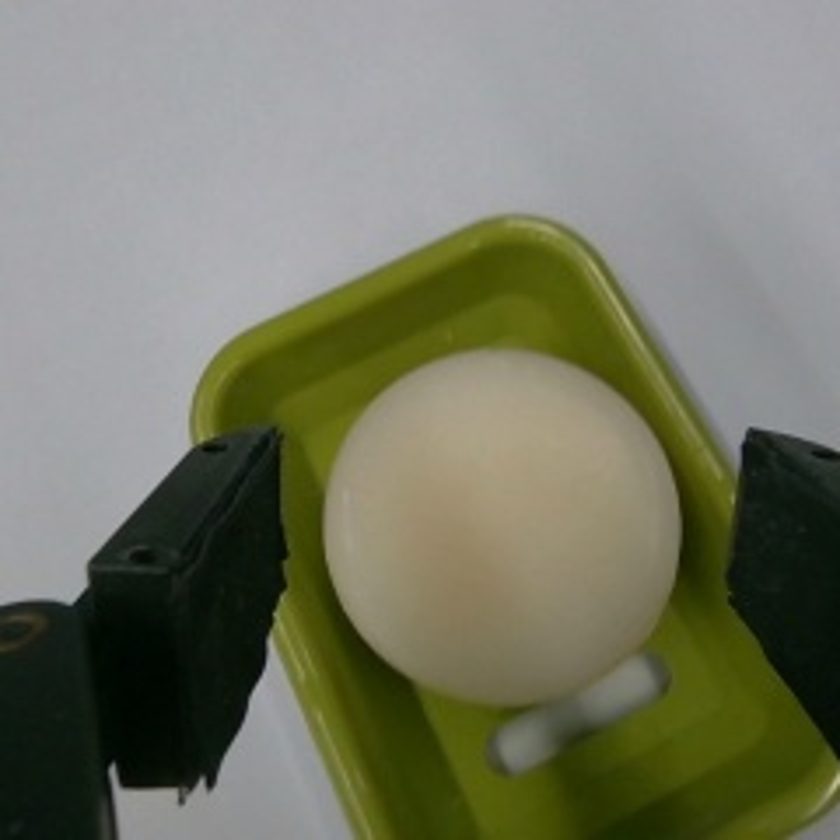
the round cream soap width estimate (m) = 0.063
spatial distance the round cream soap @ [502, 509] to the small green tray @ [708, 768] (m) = 0.068
